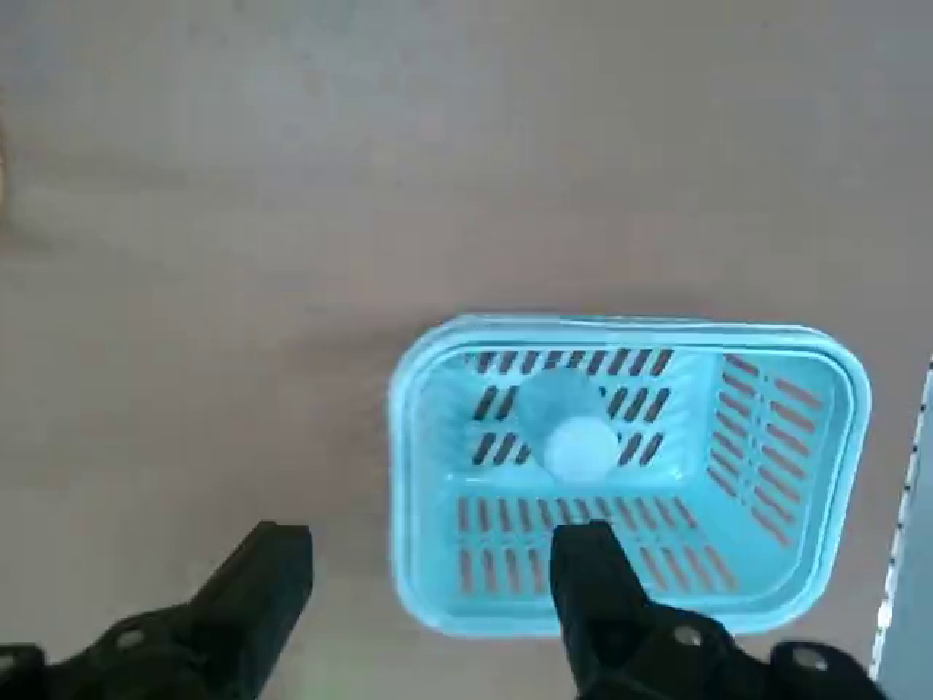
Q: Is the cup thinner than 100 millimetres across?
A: yes
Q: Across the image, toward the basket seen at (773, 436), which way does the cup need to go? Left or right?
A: right
